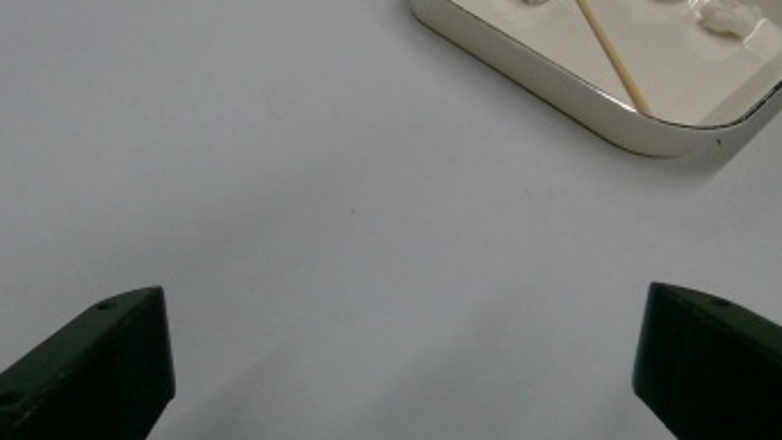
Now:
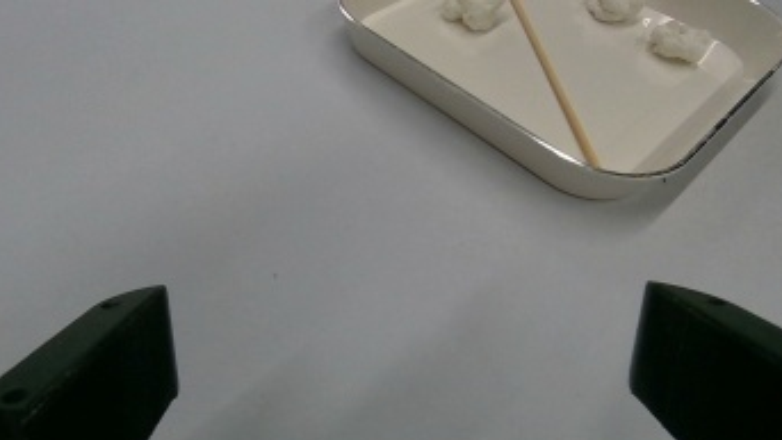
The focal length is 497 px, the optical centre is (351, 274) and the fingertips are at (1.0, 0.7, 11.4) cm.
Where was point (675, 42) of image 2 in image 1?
[727, 15]
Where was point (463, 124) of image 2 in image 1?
[522, 83]
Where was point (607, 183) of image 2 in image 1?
[664, 134]
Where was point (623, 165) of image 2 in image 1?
[681, 120]
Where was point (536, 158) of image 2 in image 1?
[595, 111]
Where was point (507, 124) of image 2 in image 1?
[565, 74]
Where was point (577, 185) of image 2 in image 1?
[636, 141]
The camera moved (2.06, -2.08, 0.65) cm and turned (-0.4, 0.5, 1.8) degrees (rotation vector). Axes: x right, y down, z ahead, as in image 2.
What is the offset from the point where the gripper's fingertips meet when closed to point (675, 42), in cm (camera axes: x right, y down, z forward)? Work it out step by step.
Same point in image 1: (727, 15)
Lens distortion: small
With the camera's turn undone = (727, 15) rotated by (0.4, -0.5, -1.8) degrees = (713, 1)
Parallax in y = 1 - 42 = -41 px
Pixels from centre = 1 - 274 = -273 px
Depth = (focal length * move down - pixels from centre * move ahead) / parallax = (497 * (-2.08) - (-273) * 0.65) / (-41) = (-1033.76 - (-177.45)) / (-41) = -856.31 / (-41) = 20.9 cm
Right of the camera: about 13.8 cm
Down from the camera: about -9.8 cm
Offset = (right, down, depth) - fingertips = (13.8, -9.8, 20.9) - (1.0, 0.7, 11.4) = (12.8, -10.5, 9.5) cm
If I closed now, would that point be between the fingertips? no
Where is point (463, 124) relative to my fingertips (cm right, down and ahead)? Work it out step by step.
Same point in image 1: (522, 83)
Lens distortion: small
With the camera's turn undone = (522, 83) rotated by (0.4, -0.5, -1.8) degrees = (511, 74)
Parallax in y = 74 - 124 = -50 px
Pixels from centre = 74 - 274 = -200 px
Depth = (focal length * move down - pixels from centre * move ahead) / parallax = (497 * (-2.08) - (-200) * 0.65) / (-50) = (-1033.76 - (-130)) / (-50) = -903.76 / (-50) = 18.1 cm
Right of the camera = (x - centre x) * depth / focal length = (463 - 351) * 18.1 / 497 = 4.1 cm
Down from the camera = (y - centre y) * depth / focal length = (124 - 274) * 18.1 / 497 = -5.5 cm
Offset = (right, down, depth) - fingertips = (4.1, -5.5, 18.1) - (1.0, 0.7, 11.4) = (3.1, -6.2, 6.7) cm
If I closed now, would that point be between the fingertips? no
